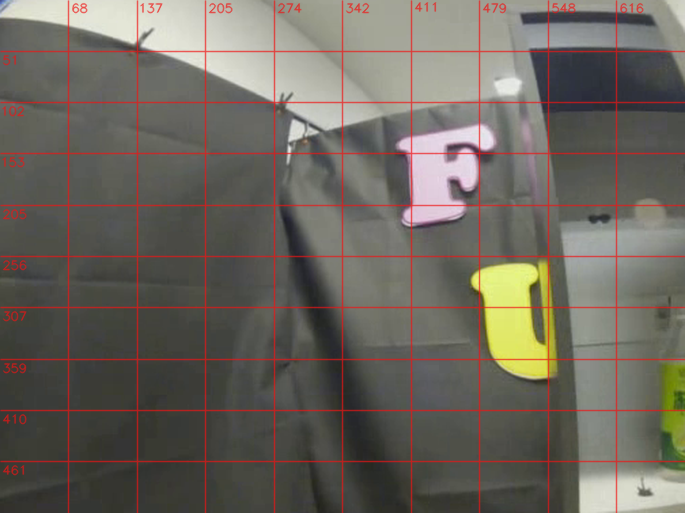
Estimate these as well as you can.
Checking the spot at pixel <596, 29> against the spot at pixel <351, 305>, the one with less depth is the spot at pixel <596, 29>.
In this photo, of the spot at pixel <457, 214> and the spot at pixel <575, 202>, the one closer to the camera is the spot at pixel <575, 202>.
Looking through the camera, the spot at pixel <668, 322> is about 53.6 centimetres away.
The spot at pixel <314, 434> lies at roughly 104.8 centimetres from the camera.
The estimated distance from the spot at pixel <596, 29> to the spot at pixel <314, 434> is 113.9 centimetres.
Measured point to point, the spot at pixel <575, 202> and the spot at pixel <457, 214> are 50.5 centimetres apart.
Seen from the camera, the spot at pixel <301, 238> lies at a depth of 124.4 centimetres.
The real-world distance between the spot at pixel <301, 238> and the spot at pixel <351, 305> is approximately 27.8 centimetres.
